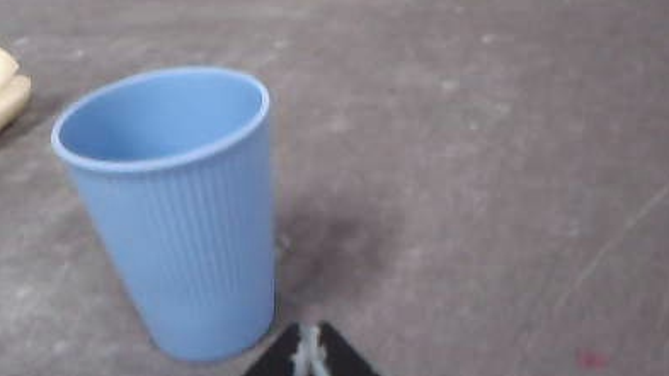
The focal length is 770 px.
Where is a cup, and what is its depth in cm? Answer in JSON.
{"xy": [203, 274], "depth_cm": 28.8}
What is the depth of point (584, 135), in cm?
44.0
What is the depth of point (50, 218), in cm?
43.9
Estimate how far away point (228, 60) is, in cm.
60.5
